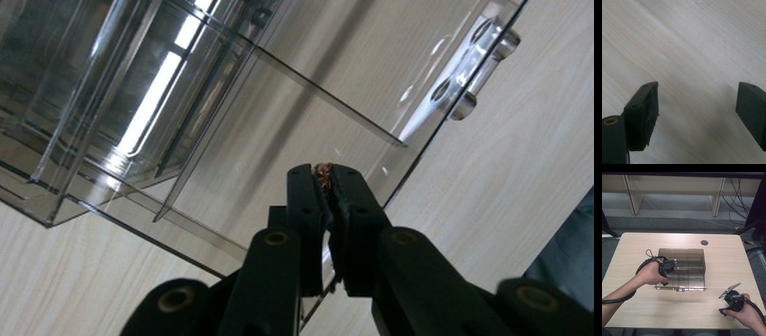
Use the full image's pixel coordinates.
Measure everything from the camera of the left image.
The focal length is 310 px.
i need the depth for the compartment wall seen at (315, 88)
about 18.7 centimetres
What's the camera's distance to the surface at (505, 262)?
about 20.4 centimetres
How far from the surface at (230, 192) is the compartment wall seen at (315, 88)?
about 8.5 centimetres
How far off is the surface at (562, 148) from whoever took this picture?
about 19.2 centimetres
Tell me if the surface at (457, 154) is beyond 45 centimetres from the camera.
no
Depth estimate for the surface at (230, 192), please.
about 19.8 centimetres
